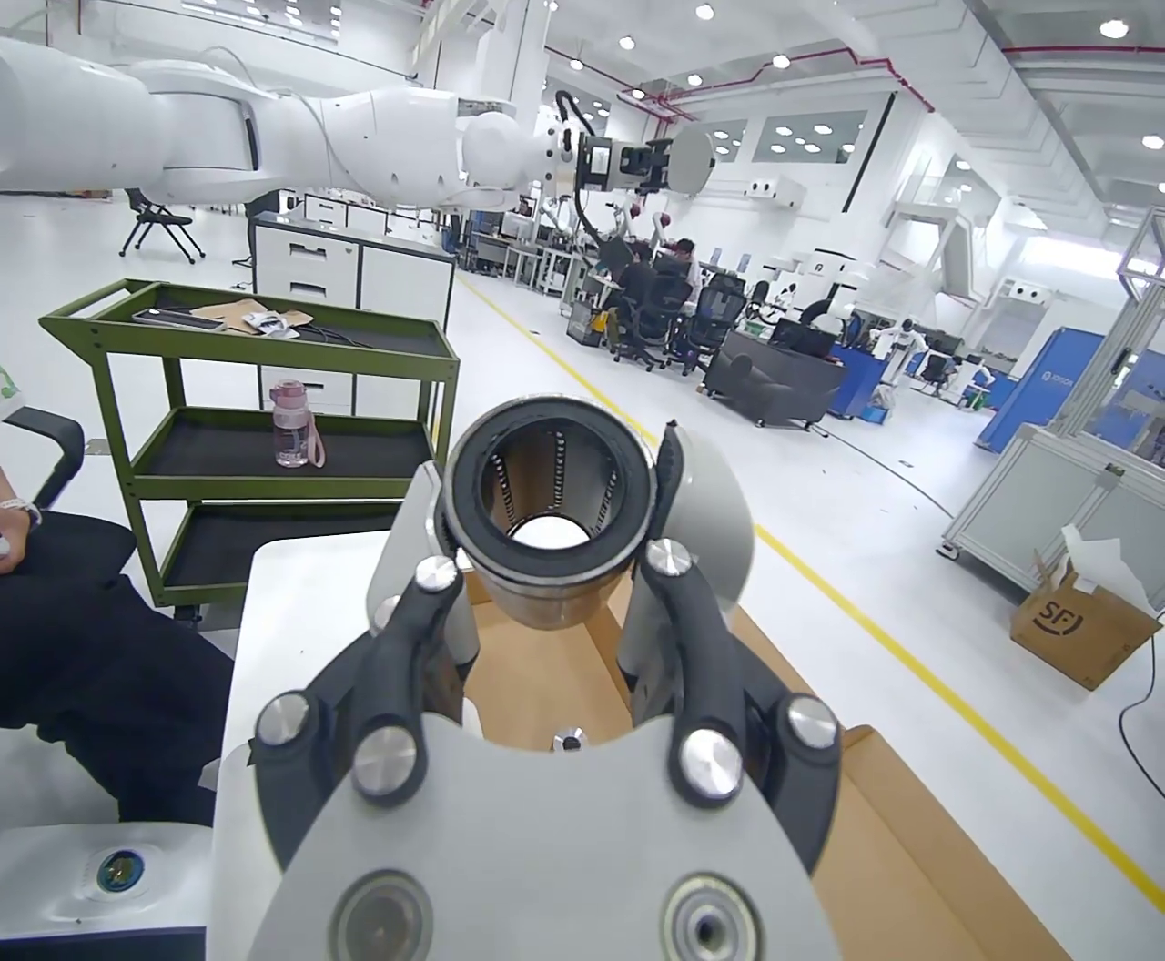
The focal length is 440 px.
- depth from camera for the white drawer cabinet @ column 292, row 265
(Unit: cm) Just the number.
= 150.9
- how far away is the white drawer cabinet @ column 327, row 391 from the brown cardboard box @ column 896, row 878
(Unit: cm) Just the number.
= 216.8
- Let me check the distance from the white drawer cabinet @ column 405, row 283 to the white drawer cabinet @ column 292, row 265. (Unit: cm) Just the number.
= 38.2
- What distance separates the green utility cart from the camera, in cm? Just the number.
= 100.9
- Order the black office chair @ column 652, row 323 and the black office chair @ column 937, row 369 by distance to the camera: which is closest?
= black office chair @ column 652, row 323
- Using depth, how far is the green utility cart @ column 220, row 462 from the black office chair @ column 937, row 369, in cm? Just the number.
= 772.9
